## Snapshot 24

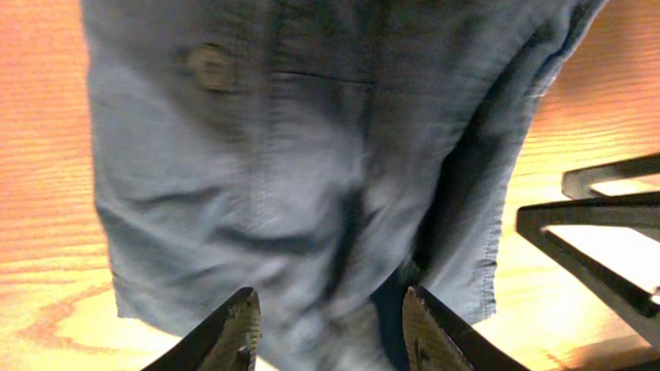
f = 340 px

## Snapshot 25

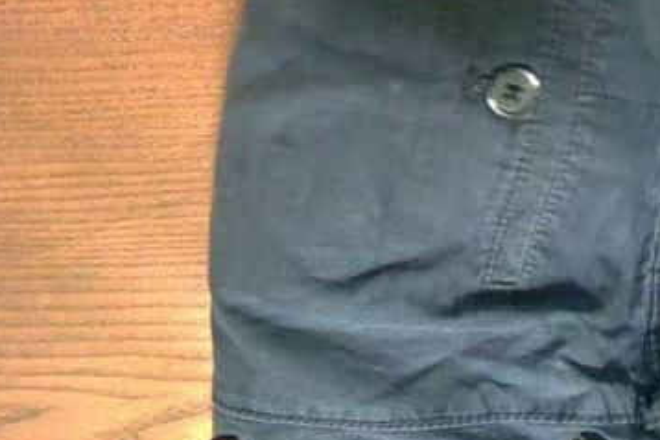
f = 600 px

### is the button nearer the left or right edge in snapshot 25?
right

